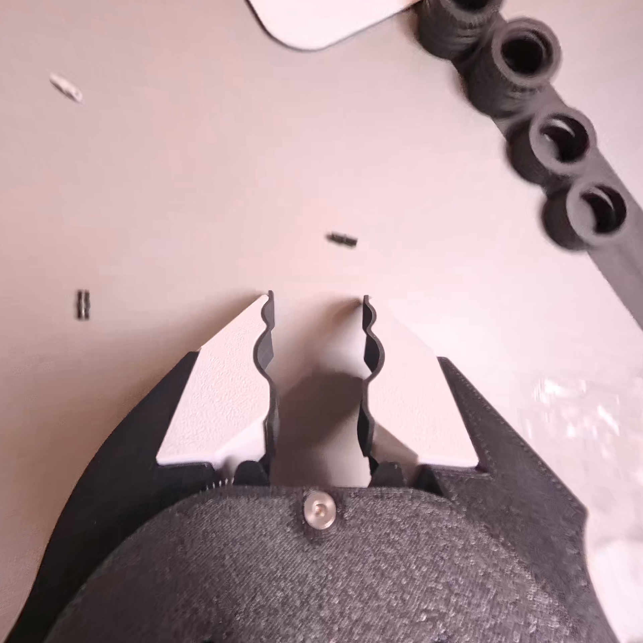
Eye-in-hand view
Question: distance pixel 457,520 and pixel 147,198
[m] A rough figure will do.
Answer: 0.20 m

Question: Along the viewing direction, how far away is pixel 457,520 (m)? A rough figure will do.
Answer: 0.05 m

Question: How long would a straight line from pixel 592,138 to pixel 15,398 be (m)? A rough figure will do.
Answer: 0.36 m

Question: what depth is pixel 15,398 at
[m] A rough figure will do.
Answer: 0.15 m

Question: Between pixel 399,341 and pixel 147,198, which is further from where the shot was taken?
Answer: pixel 147,198

